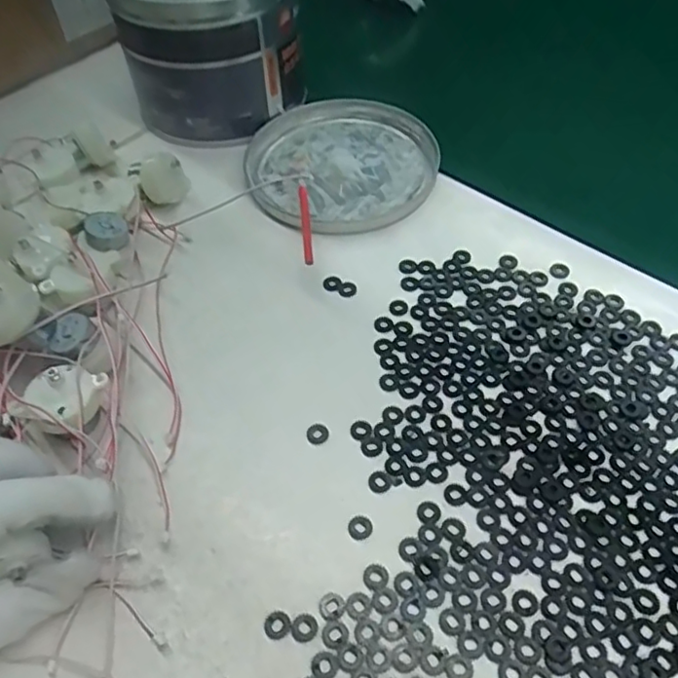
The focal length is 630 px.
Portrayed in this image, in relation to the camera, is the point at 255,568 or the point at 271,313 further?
the point at 271,313

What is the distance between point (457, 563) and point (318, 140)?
31.4 cm

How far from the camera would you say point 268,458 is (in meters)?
0.304

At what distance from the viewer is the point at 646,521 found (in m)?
0.277

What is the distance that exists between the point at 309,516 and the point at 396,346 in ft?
0.343

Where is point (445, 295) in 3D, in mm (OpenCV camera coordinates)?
(61, -25, 362)

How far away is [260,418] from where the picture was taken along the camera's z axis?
12.49 inches

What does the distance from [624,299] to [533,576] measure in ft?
0.555

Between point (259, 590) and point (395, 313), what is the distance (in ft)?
0.538

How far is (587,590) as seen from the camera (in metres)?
0.260

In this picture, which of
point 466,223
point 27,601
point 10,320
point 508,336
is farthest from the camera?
point 466,223

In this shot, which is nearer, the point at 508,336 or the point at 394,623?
the point at 394,623

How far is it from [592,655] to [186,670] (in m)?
0.159

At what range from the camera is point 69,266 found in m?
0.350

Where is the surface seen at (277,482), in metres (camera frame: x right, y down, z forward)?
(-0.029, 0.068, 0.297)

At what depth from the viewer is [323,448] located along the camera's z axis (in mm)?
307

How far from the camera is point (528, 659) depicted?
245 millimetres

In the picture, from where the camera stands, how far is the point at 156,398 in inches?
12.71

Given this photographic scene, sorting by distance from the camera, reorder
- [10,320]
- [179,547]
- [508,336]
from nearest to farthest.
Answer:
[179,547]
[10,320]
[508,336]

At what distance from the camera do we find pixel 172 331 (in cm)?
35.2

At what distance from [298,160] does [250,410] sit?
0.204 m

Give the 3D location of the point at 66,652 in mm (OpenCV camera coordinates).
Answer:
(-108, 124, 249)

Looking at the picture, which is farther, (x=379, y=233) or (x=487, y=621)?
(x=379, y=233)
